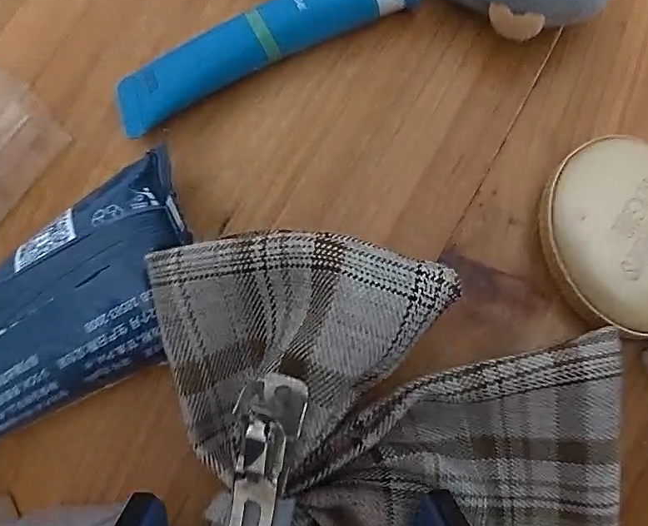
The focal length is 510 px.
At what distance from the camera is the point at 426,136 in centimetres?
13.8

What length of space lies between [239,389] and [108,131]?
0.099 m

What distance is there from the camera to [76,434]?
0.448ft

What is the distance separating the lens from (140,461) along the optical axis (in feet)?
0.438

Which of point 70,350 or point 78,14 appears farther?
point 78,14

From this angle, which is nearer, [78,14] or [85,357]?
[85,357]

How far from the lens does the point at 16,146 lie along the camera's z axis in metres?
0.140

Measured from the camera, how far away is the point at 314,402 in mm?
107

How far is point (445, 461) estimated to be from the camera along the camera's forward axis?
0.363 ft

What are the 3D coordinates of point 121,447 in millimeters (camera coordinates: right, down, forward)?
(-60, 53, 135)

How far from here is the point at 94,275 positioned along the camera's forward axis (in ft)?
0.394

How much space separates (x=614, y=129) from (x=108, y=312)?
15.1cm

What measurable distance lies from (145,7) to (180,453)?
0.508ft

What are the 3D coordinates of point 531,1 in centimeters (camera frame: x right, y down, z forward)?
(5.9, -7.6, 12.3)

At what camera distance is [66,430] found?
13.7cm

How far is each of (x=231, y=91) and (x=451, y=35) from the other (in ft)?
0.229

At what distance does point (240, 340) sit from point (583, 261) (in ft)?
0.275

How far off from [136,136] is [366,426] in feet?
0.345

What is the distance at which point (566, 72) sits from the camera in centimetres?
13.9

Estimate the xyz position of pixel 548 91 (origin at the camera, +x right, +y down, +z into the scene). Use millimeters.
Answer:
(67, -54, 138)
